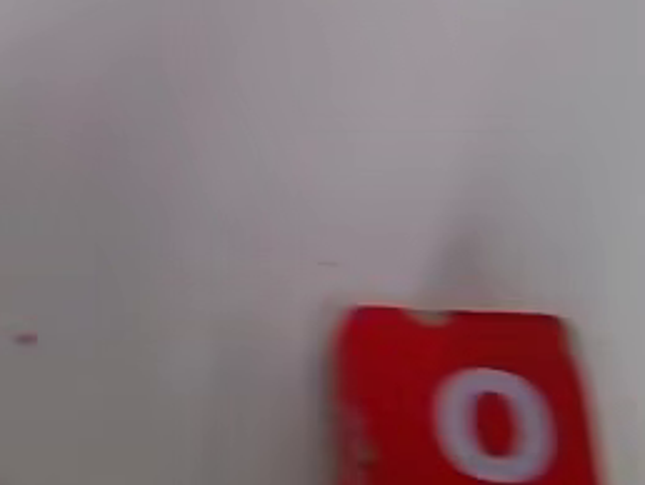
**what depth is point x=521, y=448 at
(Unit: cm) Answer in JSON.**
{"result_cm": 12.0}

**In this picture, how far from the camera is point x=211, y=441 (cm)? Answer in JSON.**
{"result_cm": 11.4}

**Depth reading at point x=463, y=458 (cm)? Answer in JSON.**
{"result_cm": 11.8}

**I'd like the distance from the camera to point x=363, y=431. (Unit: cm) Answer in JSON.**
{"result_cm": 11.8}

